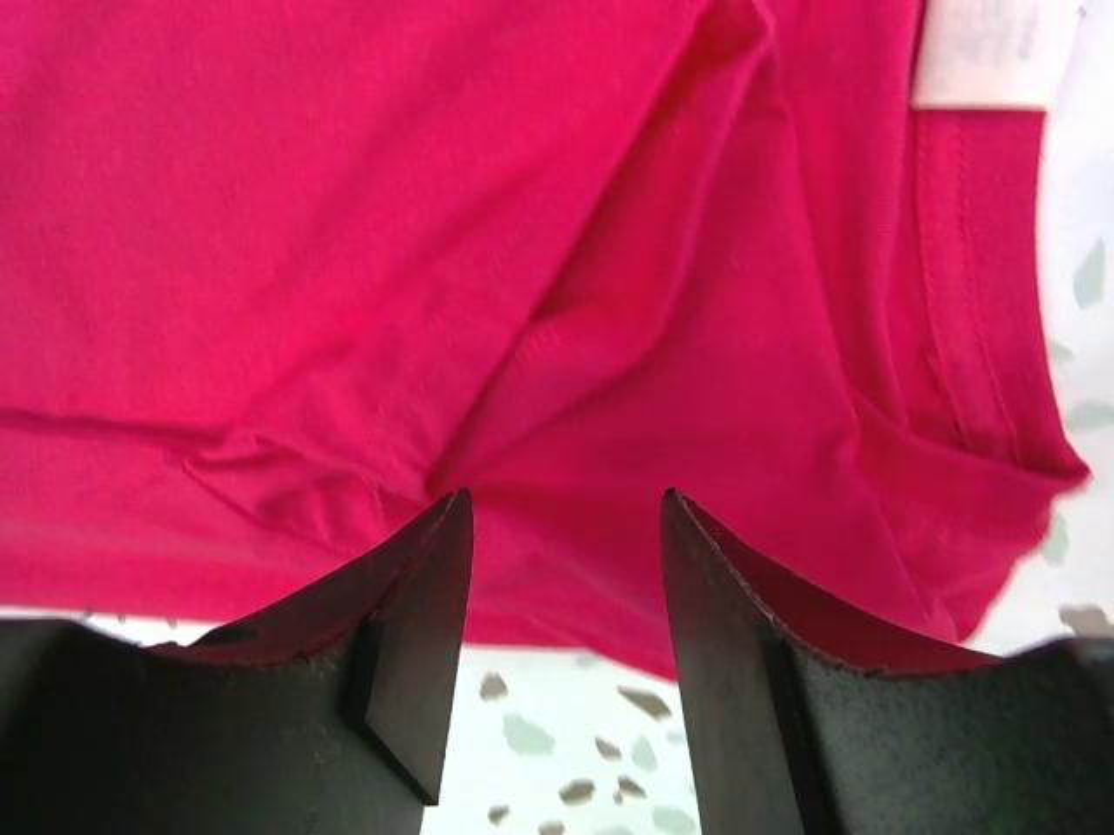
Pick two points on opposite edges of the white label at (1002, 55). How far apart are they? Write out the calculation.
Actual size ≈ 3.0 cm
Edge pixels: (918, 55), (1067, 55)
Size in pixels = 1067 − 918 = 149 px
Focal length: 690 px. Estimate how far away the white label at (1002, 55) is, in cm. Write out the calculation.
Depth = focal length × actual size / size in pixels = 690 × 3.0 / 149 = 13.9 cm
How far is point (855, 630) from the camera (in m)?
0.075
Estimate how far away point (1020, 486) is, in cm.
16.8
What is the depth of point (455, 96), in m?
0.165
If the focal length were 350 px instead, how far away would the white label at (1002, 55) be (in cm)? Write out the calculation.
Depth = focal length × actual size / size in pixels = 350 × 3.0 / 149 = 7.0 cm
